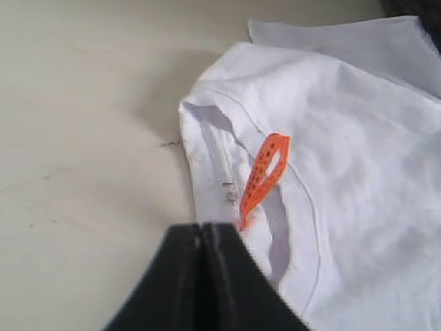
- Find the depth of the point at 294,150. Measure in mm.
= 381
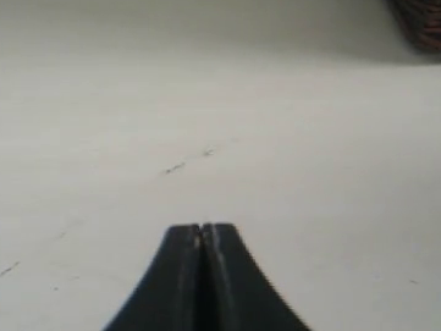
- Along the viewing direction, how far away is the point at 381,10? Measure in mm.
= 534
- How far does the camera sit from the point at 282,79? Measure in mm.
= 457
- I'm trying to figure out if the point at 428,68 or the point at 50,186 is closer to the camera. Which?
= point at 50,186
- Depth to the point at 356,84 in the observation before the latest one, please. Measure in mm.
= 406
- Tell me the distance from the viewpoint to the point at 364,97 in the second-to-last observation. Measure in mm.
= 401
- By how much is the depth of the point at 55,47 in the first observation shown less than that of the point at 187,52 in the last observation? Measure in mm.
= 67
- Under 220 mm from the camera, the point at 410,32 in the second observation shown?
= no
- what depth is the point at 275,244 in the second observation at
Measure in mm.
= 339
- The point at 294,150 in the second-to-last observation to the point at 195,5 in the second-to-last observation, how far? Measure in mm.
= 194
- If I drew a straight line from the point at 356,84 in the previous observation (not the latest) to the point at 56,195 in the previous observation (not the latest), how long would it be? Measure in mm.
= 210
